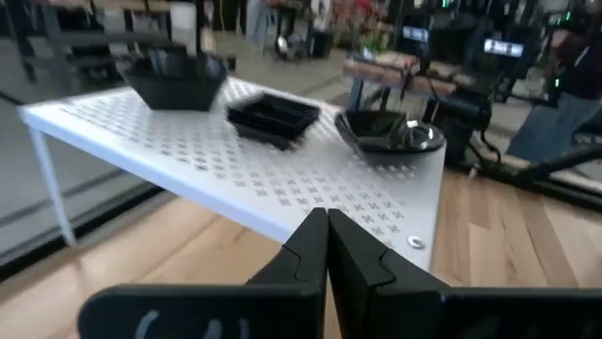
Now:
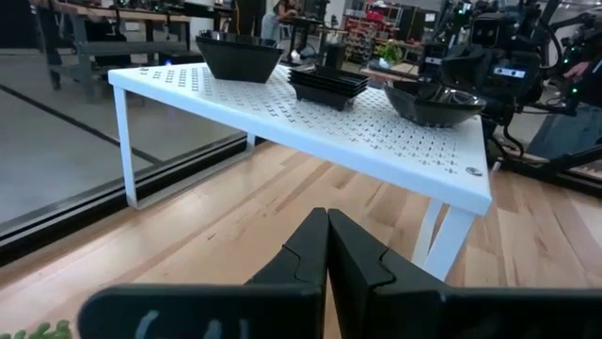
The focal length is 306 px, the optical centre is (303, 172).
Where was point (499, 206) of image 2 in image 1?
[472, 222]
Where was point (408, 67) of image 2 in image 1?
[393, 56]
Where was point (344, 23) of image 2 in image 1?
[332, 7]
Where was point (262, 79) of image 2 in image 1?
[205, 109]
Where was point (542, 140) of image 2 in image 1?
[525, 132]
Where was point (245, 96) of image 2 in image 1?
[176, 138]
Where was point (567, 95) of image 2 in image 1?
[550, 87]
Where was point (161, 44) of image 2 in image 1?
[140, 34]
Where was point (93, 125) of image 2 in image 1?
hidden
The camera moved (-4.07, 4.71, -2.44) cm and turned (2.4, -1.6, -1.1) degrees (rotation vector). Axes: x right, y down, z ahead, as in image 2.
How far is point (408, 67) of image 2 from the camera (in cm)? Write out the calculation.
Same point in image 1: (393, 56)
Lens distortion: small
Without the rotation = (393, 56) rotated by (-2.4, 1.6, 1.1) degrees = (403, 71)
Parallax in x = 403 − 408 = -5 px, too small to triangulate
Depth by eye ≈ 187.1 cm
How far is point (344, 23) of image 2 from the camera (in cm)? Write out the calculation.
Same point in image 1: (332, 7)
Lens distortion: small
Without the rotation = (332, 7) rotated by (-2.4, 1.6, 1.1) degrees = (343, 23)
Parallax in x = 343 − 344 = -1 px, too small to triangulate
Depth by eye ≈ 532.1 cm
